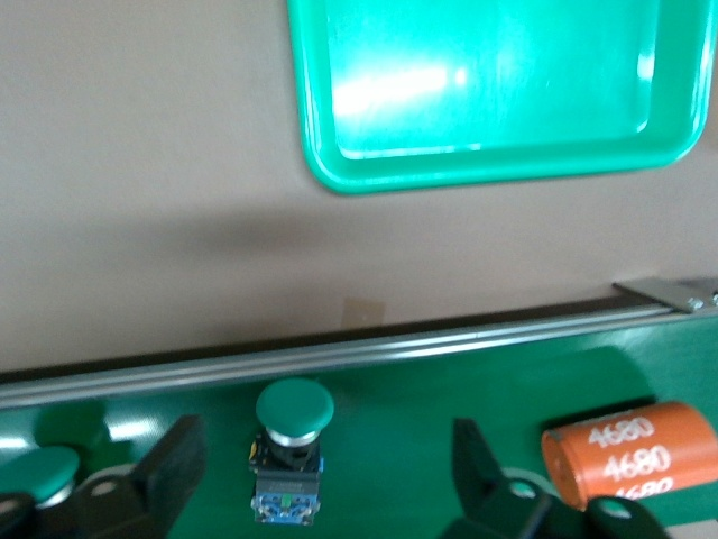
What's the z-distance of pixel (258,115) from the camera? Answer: 0.268 metres
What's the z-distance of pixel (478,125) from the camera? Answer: 0.282 metres
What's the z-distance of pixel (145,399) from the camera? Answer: 0.234 metres
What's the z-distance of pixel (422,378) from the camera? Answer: 0.246 metres
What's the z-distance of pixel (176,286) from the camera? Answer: 0.290 metres
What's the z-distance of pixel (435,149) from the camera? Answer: 0.283 metres
